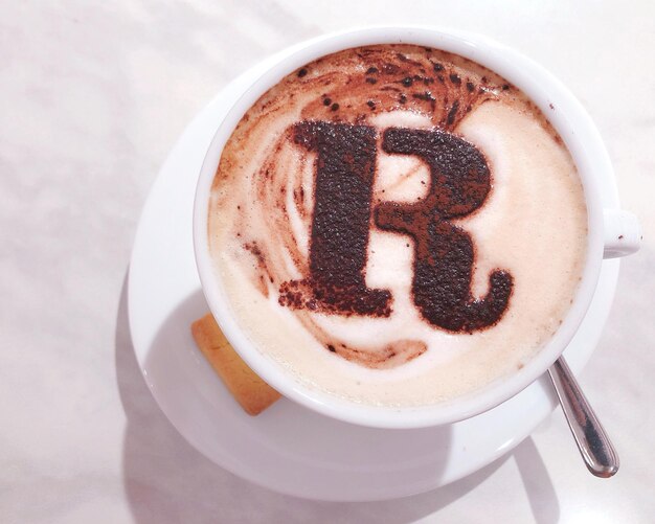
Estimate the camera's range to the white coffee cup near (570,130). I need it in millimeters. Roughly is fine.
Answer:
Its depth is about 276 mm.
In this picture, how far from the camera is the biscuit near (232,367) (millimeters)? Roughly is fine.
Answer:
The biscuit near (232,367) sits about 311 mm away.
Could you tell me how far apart the white saucer near (292,427) and the biscuit near (232,367) really are (millimeters)? Roughly is fine.
Answer:
~26 mm
Compute the norm of the vector from the white coffee cup near (570,130) to the cup handle near (620,233). I need it in millimeters. Roughly is fine.
Answer:
It comes to 31 mm.
How much distance lies between the metal spoon near (583,423) and point (21,177), point to point (millimeters)? Roughly is fine.
Answer:
Straight line: 202 mm.
Quick one: depth of the metal spoon near (583,423) (millimeters)? Roughly is fine.
Answer:
The camera is 314 mm from the metal spoon near (583,423).
Nearer to camera: point (21,177), or point (461,290)?
Answer:
That's point (461,290).
